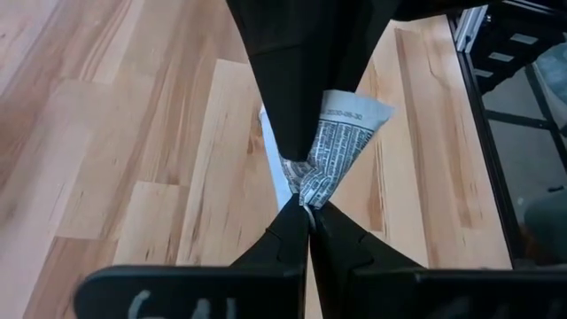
Along the camera's viewing axis, the crumpled white packet at column 338, row 143 is 9 centimeters out.
The nearer to the camera, of pixel column 453, row 223 and pixel column 133, row 199, is pixel column 133, row 199.
The vector from the wooden table at column 134, row 159 to the crumpled white packet at column 338, row 143 has a length of 21 centimeters.
The wooden table at column 134, row 159 has a depth from the camera of 24 centimeters.
Looking at pixel column 293, row 138 and pixel column 89, row 116, the camera sits closer to pixel column 293, row 138.
